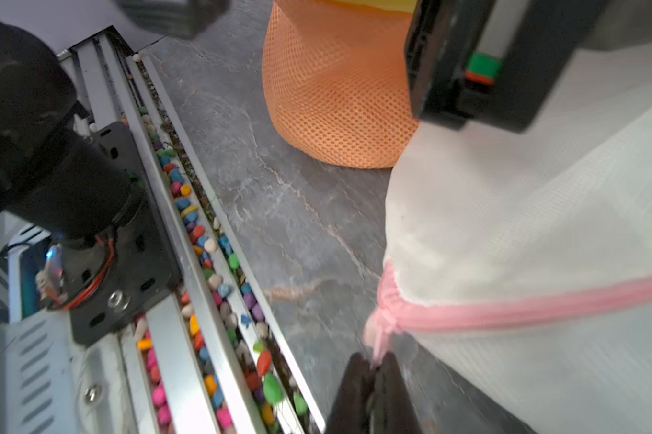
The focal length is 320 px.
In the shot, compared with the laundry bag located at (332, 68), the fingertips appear lower.
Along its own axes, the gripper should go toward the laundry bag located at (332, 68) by 2 centimeters to the left and 7 centimeters up.
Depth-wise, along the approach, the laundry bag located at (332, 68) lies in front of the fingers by 12 centimeters.
